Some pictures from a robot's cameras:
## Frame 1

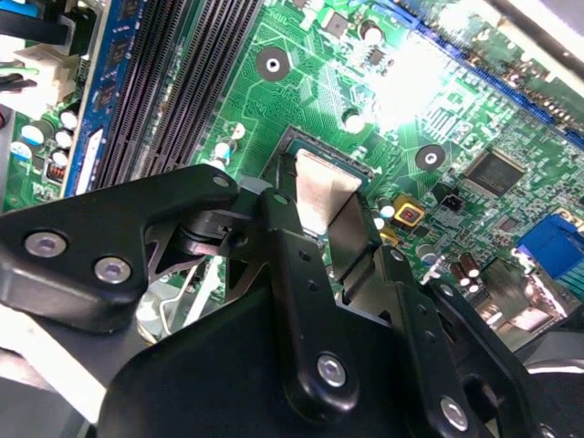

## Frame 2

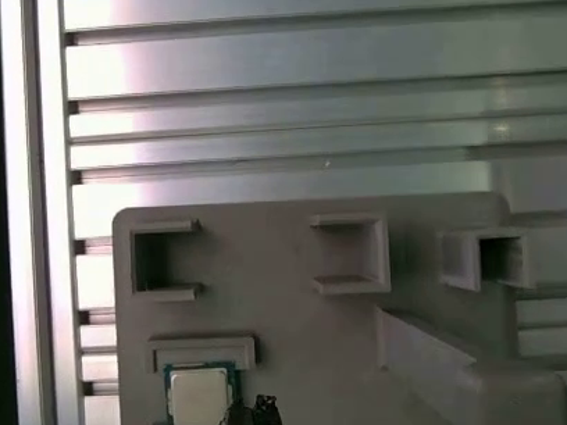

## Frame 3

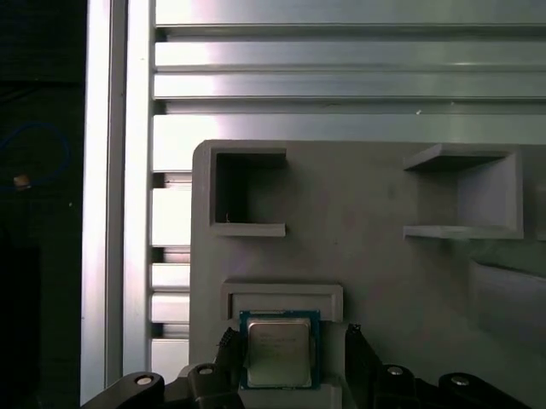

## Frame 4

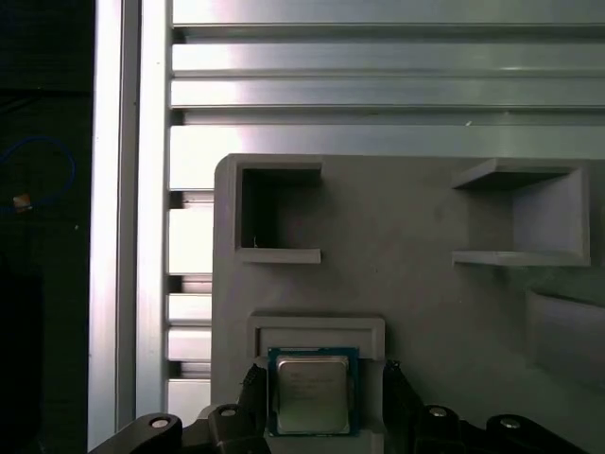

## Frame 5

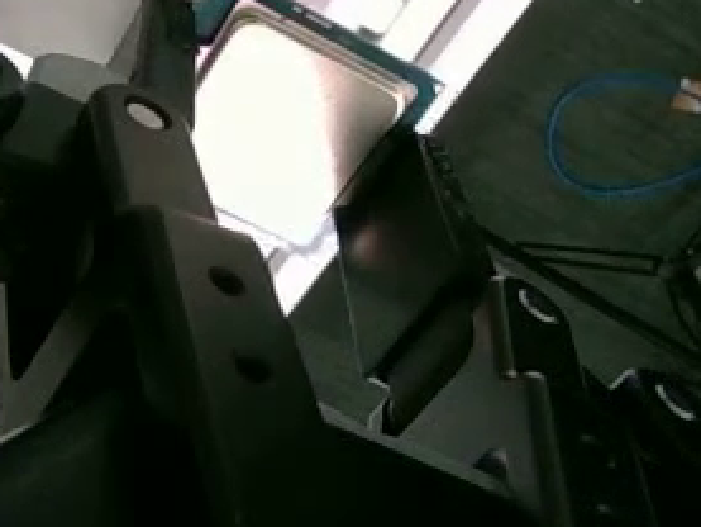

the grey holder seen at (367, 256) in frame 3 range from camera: 17.1 cm
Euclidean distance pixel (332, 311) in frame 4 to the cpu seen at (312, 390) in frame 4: 3.4 cm
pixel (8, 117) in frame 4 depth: 103.8 cm
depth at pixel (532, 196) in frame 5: 144.2 cm
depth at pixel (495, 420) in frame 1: 9.1 cm
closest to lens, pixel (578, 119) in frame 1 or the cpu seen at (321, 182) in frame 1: Pixel (578, 119) in frame 1
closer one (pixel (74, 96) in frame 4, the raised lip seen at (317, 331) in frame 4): The raised lip seen at (317, 331) in frame 4
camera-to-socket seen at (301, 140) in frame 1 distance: 14.5 cm
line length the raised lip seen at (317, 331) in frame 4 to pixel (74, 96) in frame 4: 117.1 cm
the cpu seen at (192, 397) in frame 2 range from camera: 28.3 cm
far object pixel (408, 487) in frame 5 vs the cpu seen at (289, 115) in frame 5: The cpu seen at (289, 115) in frame 5
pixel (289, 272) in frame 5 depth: 40.0 cm
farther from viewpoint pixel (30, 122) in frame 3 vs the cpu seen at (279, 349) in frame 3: Pixel (30, 122) in frame 3
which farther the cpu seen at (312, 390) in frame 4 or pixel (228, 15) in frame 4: Pixel (228, 15) in frame 4
